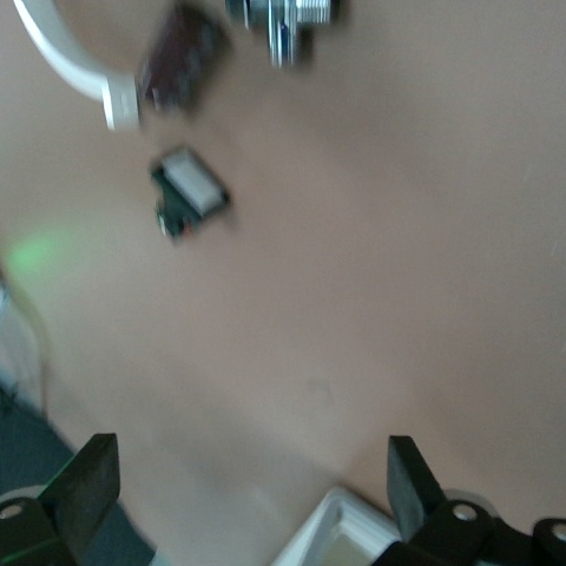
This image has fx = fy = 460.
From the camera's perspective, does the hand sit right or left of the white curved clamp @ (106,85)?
right
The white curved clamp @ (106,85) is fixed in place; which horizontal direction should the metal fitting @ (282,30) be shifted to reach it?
left
